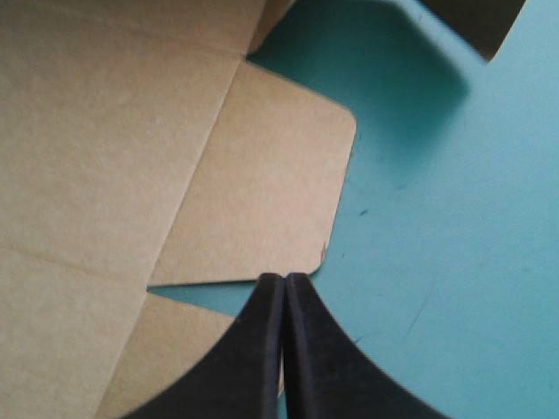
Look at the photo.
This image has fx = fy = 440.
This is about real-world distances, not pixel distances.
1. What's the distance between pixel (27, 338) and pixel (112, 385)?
5.4 cm
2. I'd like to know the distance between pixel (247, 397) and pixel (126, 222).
22.3 cm
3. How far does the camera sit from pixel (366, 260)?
26.0 cm
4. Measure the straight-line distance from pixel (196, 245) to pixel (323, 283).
7.8 cm
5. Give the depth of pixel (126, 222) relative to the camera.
27.0 cm
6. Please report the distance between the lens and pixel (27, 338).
24.2 cm
